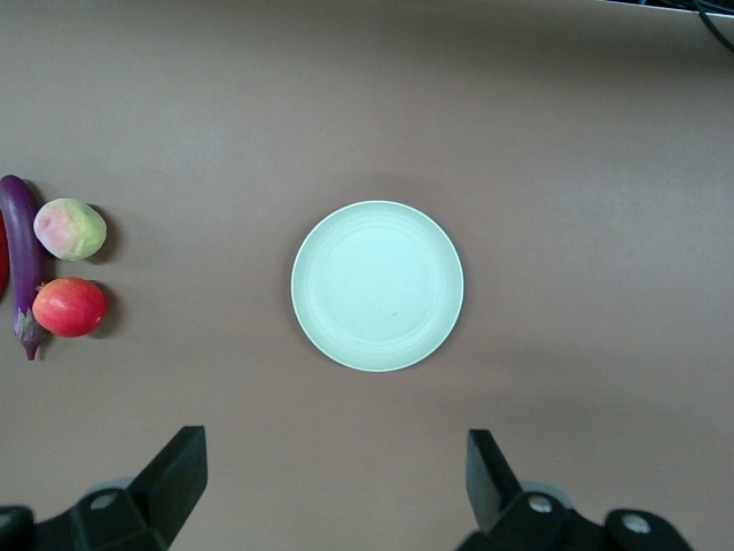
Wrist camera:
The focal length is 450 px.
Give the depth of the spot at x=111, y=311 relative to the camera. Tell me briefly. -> Measured from the camera, the spot at x=111, y=311 is 619 millimeters away.
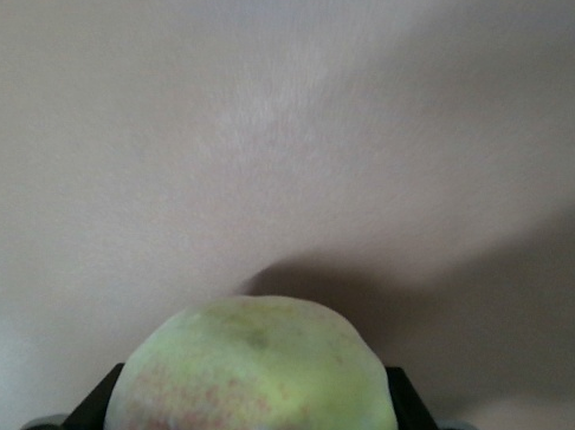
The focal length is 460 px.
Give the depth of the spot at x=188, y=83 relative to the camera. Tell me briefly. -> Measured from the camera, the spot at x=188, y=83 is 157 millimeters away.
